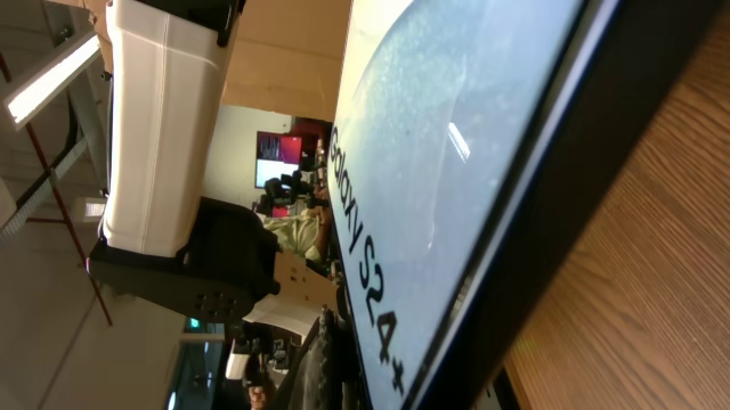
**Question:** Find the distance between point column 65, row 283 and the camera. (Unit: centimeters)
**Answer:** 339.5

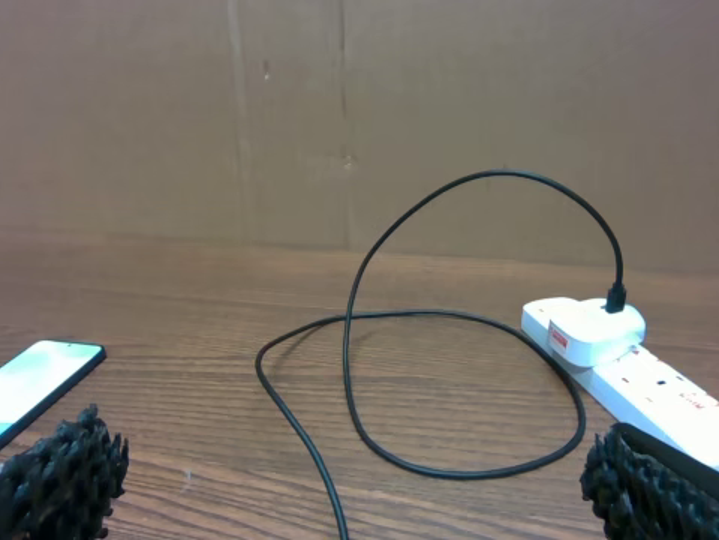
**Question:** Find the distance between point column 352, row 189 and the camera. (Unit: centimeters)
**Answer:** 62.9

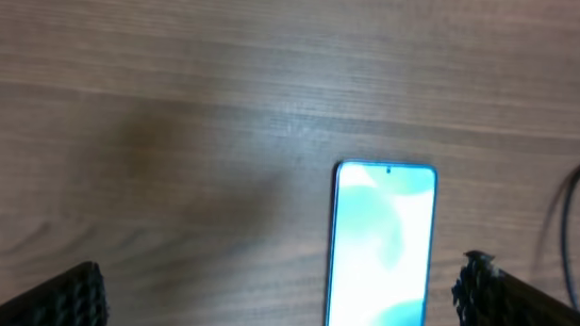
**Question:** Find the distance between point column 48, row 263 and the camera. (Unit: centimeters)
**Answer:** 22.6

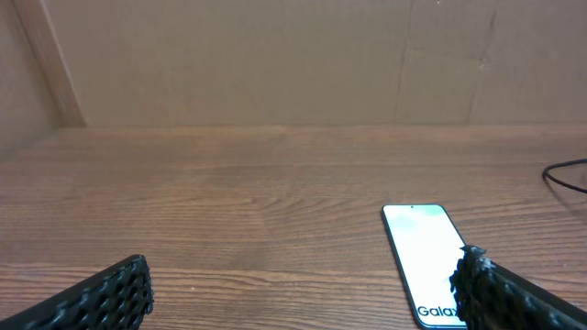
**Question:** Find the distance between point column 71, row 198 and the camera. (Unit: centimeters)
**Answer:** 42.4

